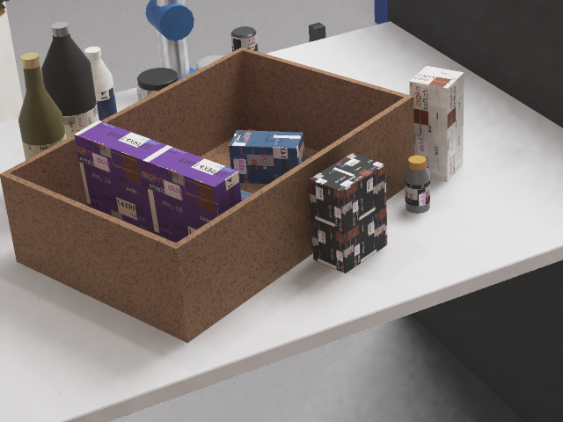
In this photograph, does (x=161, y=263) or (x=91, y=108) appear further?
(x=91, y=108)

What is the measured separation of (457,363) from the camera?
3167mm

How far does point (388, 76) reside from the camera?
9.037 feet

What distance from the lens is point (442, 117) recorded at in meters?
2.294

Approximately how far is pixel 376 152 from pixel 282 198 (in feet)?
0.818

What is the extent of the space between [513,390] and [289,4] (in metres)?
2.610

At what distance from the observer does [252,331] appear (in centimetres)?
200.1

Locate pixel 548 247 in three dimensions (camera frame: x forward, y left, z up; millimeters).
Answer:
(2152, -440, -60)

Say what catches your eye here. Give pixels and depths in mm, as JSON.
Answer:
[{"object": "bottle", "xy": [417, 185], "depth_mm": 2242}]

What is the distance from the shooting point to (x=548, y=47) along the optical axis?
2.478 meters

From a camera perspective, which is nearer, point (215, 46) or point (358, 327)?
point (358, 327)

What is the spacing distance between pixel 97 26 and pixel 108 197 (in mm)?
3074

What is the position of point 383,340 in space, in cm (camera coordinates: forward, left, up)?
(326.5, -25.4, -32.4)

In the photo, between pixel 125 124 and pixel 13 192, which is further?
pixel 125 124

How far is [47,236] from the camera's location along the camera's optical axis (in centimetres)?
211.4

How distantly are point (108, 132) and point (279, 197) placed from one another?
0.319m

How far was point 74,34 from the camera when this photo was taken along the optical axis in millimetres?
5091

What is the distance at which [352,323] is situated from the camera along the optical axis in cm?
201.4
